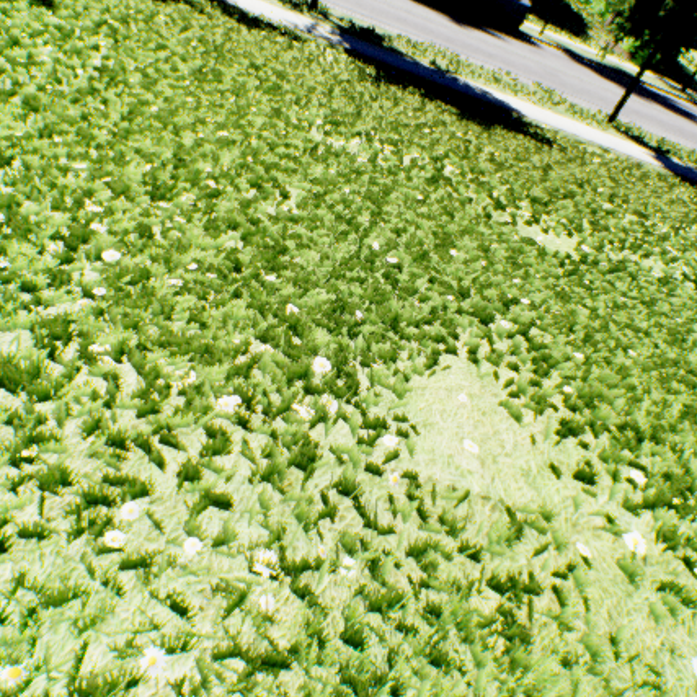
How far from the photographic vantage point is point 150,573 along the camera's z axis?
1705mm

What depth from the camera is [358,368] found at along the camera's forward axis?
270 centimetres

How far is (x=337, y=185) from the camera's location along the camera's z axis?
14.3 ft

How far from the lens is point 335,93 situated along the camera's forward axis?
23.0 ft

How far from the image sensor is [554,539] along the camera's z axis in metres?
2.27

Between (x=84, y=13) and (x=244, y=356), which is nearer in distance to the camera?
(x=244, y=356)

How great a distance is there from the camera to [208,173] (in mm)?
3640

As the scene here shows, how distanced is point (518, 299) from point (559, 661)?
7.73 ft

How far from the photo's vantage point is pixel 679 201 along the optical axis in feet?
29.9

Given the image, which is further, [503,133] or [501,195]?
[503,133]

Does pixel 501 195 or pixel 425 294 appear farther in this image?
pixel 501 195

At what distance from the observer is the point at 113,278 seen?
2.49m

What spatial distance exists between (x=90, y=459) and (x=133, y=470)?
15 centimetres

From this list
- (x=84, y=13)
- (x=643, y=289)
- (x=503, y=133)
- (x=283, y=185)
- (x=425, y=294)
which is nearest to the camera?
(x=425, y=294)

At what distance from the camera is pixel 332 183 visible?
4.33m

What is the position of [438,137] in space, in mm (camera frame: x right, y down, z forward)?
(1275, -3003, 7076)

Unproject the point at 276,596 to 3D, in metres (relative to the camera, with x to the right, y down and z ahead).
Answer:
(-0.23, 0.78, 1.78)

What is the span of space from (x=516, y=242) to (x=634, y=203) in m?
4.22

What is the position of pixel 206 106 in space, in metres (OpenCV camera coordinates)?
(-1.35, -2.32, 4.79)

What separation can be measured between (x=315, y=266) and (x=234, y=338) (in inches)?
37.2

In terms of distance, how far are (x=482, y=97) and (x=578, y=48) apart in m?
15.2

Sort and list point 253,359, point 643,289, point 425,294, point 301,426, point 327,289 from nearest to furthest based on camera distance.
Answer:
point 301,426, point 253,359, point 327,289, point 425,294, point 643,289

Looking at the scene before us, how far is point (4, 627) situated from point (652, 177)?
39.5 ft
